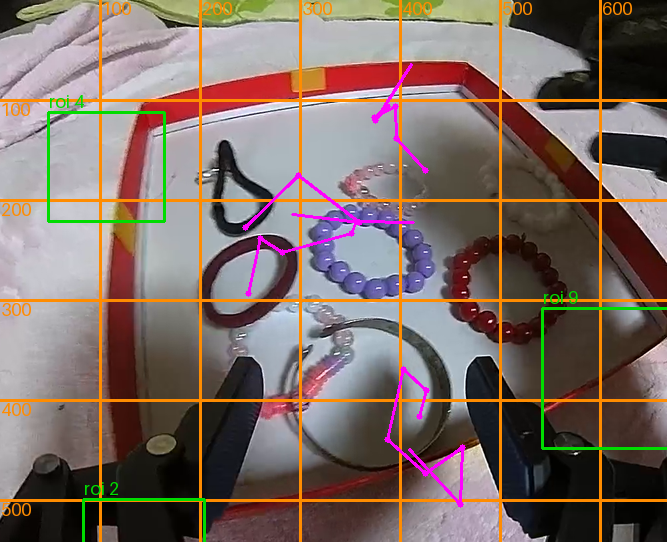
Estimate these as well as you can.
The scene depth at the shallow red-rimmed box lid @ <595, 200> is twenty-one centimetres.
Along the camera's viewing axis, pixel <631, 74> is eleven centimetres out.
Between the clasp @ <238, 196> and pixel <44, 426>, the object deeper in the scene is the clasp @ <238, 196>.
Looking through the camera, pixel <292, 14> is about forty-eight centimetres away.
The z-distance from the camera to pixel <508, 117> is twenty-seven centimetres.
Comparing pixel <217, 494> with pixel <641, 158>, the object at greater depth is pixel <641, 158>.
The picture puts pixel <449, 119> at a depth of twenty-eight centimetres.
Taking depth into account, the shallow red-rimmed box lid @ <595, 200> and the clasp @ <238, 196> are twenty-two centimetres apart.
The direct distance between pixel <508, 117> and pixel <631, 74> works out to seventeen centimetres.
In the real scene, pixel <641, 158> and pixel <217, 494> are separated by twenty-three centimetres, point to point.
